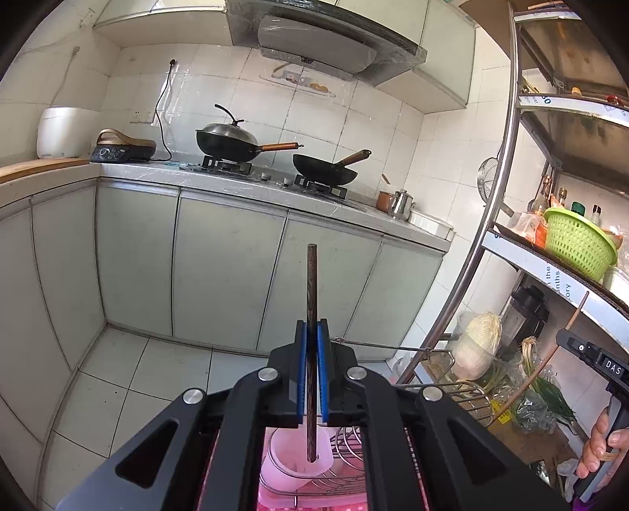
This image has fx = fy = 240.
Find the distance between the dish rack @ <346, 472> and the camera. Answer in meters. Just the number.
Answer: 0.255
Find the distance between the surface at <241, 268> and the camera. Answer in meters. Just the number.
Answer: 0.876
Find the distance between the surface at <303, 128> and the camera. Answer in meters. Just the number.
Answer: 1.203
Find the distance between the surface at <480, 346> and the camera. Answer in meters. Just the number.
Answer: 0.447
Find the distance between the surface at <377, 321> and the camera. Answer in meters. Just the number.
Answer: 1.133
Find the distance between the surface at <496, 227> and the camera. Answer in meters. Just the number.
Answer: 0.448
